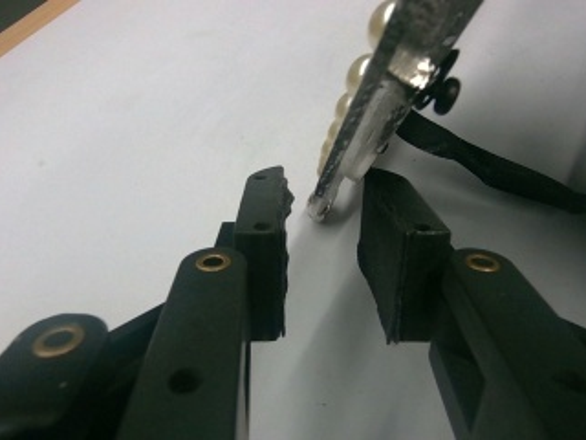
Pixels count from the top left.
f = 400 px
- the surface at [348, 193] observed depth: 15.4 centimeters
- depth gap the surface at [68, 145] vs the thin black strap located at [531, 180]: 6.9 centimeters
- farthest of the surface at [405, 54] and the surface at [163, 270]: the surface at [163, 270]
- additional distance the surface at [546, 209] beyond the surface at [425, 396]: 2.4 centimeters
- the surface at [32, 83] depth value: 25.6 centimeters
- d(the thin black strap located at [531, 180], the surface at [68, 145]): 21.5 centimeters
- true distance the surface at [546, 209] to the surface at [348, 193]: 6.8 centimeters
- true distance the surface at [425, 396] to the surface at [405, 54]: 8.9 centimeters
